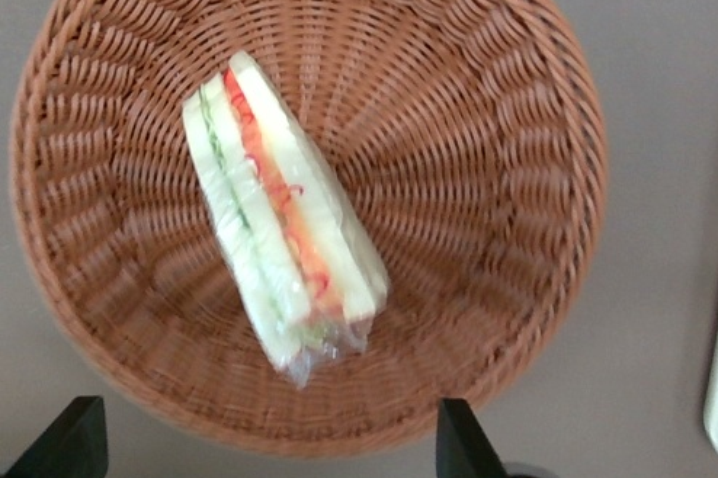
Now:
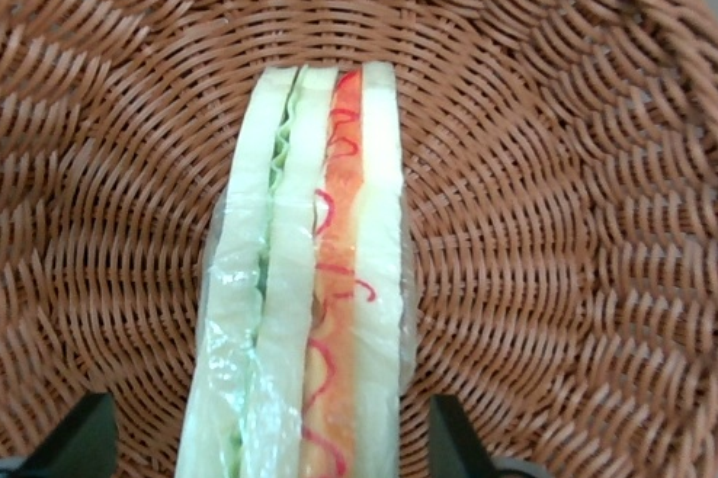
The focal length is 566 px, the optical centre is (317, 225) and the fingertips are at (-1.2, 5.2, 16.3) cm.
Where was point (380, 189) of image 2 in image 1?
[274, 131]
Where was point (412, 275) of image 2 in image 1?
[318, 166]
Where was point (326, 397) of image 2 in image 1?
[303, 256]
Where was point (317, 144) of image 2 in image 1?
[233, 128]
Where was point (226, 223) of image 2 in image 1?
[209, 198]
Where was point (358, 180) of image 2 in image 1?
[259, 135]
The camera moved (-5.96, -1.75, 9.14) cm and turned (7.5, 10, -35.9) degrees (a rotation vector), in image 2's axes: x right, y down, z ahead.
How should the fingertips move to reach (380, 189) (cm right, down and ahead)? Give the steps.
Match in image 1: (274, 131)
Lens distortion: small
With the camera's turn undone = (274, 131) rotated by (-7.5, -10, 35.9) degrees = (222, 163)
Disparity in x = 222 - 380 = -158 px
Pixels from centre = 222 - 317 = -95 px
Depth = (focal length × move right - pixels from centre × move ahead) / disparity = (566 × (-5.96) - (-95) × 9.14) / (-158) = (-3373.36 - (-868.3)) / (-158) = -2505.06 / (-158) = 15.9 cm
Right of the camera = (x - centre x) × depth / focal length = (380 - 317) × 15.9 / 566 = 1.8 cm
Down from the camera = (y - centre y) × depth / focal length = (189 - 225) × 15.9 / 566 = -1.0 cm
Offset = (right, down, depth) - fingertips = (1.8, -1.0, 15.9) - (-1.2, 5.2, 16.3) = (3.0, -6.2, -0.4) cm
If I closed now, would that point be between the fingertips? no
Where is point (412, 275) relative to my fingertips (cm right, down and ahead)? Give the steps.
Match in image 1: (318, 166)
Lens distortion: small
With the camera's turn undone = (318, 166) rotated by (-7.5, -10, 35.9) degrees = (237, 217)
Disparity in x = 237 - 412 = -175 px
Pixels from centre = 237 - 317 = -80 px
Depth = (focal length × move right - pixels from centre × move ahead) / disparity = (566 × (-5.96) - (-80) × 9.14) / (-175) = (-3373.36 - (-731.2)) / (-175) = -2642.16 / (-175) = 15.1 cm
Right of the camera = (x - centre x) × depth / focal length = (412 - 317) × 15.1 / 566 = 2.5 cm
Down from the camera = (y - centre y) × depth / focal length = (275 - 225) × 15.1 / 566 = 1.3 cm
Offset = (right, down, depth) - fingertips = (2.5, 1.3, 15.1) - (-1.2, 5.2, 16.3) = (3.7, -3.9, -1.2) cm
If I closed now, would that point be between the fingertips? no
